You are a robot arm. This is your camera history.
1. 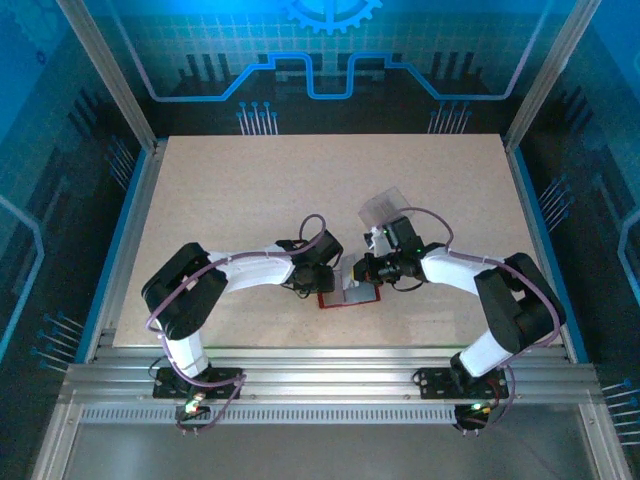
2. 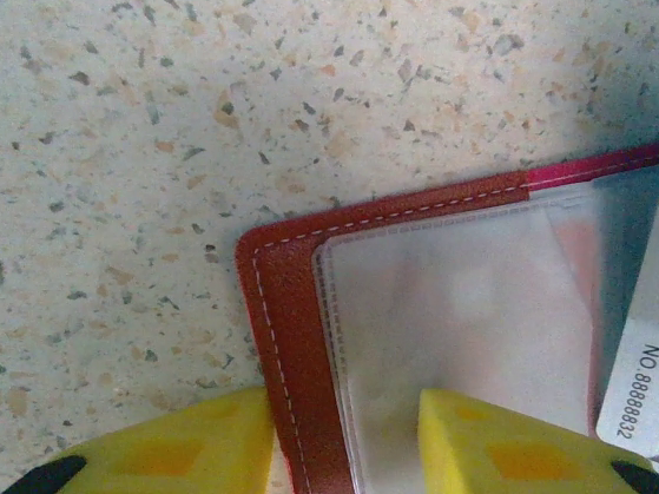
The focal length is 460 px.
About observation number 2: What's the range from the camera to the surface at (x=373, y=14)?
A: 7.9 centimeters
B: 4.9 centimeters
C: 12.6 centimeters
A
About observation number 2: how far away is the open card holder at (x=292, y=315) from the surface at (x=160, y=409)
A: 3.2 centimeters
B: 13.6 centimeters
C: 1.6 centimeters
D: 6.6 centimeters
A
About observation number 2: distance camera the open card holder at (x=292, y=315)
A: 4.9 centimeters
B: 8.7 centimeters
B
